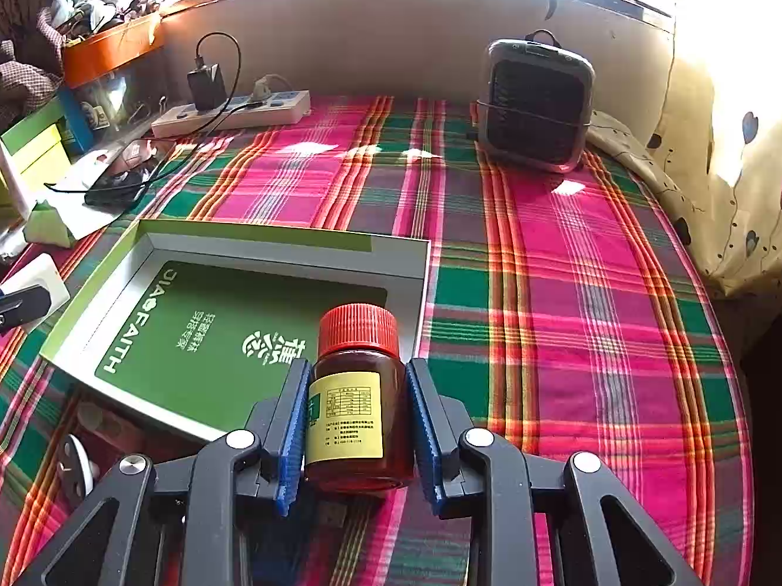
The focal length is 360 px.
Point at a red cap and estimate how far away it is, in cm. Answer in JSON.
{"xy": [351, 326], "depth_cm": 11.1}
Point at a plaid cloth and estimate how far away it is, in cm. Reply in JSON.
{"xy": [570, 326], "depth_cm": 21.0}
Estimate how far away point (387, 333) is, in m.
0.112
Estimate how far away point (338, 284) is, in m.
0.248
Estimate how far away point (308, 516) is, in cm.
14.7
